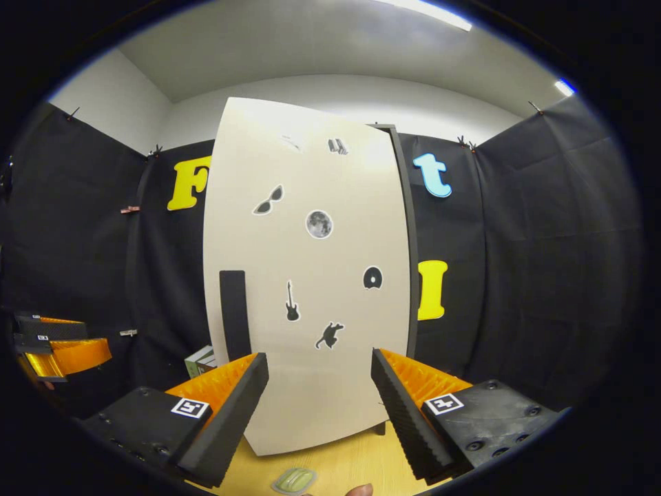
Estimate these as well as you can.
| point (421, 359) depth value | 37 inches. |
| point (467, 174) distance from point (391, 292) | 43 inches. |
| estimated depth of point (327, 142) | 14 inches. |
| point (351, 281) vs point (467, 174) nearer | Point (351, 281). |
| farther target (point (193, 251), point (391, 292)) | Point (193, 251). |
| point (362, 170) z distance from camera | 15 inches. |
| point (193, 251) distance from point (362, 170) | 28 inches. |
